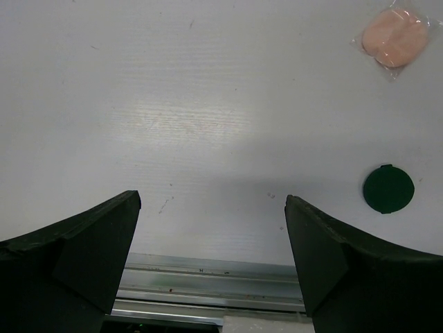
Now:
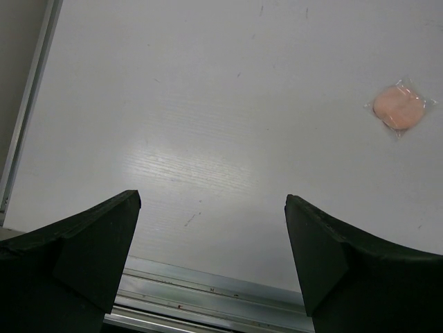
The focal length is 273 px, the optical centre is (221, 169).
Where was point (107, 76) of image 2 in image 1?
[36, 51]
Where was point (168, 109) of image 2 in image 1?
[116, 82]
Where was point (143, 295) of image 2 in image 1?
[133, 285]
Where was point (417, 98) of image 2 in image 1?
[418, 21]
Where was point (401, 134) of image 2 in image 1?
[397, 73]
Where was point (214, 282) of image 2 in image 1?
[202, 264]
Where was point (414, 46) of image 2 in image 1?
out of view
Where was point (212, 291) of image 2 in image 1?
[201, 271]
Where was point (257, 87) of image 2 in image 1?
[218, 37]
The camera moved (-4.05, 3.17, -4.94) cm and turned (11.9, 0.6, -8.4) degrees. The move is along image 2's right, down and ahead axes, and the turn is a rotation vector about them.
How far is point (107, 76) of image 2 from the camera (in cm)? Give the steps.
Same point in image 1: (36, 51)
Lens distortion: small
Without the rotation = (36, 51) rotated by (-11.9, -0.6, 8.4) degrees = (59, 89)
Disparity in x = 59 - 107 = -48 px
Pixels from centre = 59 - 221 = -162 px
Depth = (focal length * move right - pixels from centre * move ahead) / disparity = (273 * (-4.05) - (-162) * (-4.94)) / (-48) = (-1105.65 - 800.28) / (-48) = -1905.93 / (-48) = 39.7 cm
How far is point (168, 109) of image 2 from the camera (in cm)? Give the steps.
Same point in image 1: (116, 82)
Lens distortion: small
Without the rotation = (116, 82) rotated by (-11.9, -0.6, 8.4) degrees = (127, 127)
Disparity in x = 127 - 168 = -41 px
Pixels from centre = 127 - 221 = -94 px
Depth = (focal length * move right - pixels from centre * move ahead) / disparity = (273 * (-4.05) - (-94) * (-4.94)) / (-41) = (-1105.65 - 464.36) / (-41) = -1570.01 / (-41) = 38.3 cm
